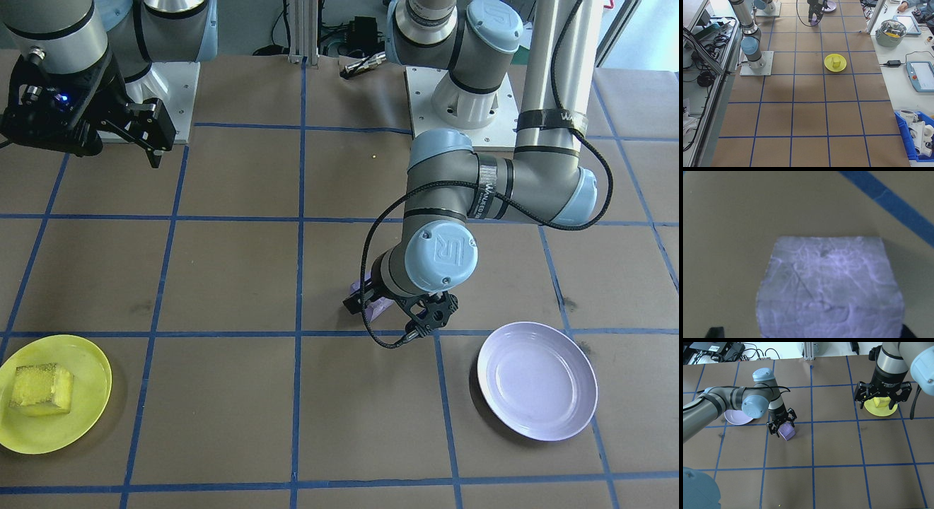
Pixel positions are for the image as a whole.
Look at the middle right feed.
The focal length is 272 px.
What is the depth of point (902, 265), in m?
0.167
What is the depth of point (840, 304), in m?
0.114
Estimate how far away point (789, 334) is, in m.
0.124
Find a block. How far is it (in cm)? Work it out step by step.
Pixel: (830, 304)
Opposite edges: (756, 305), (904, 305)
Size in the image = 904 - 756 = 148 px
Actual size ~ 6.2 cm
Depth = focal length * actual size / size in the image = 272 * 6.2 / 148 = 11.4 cm
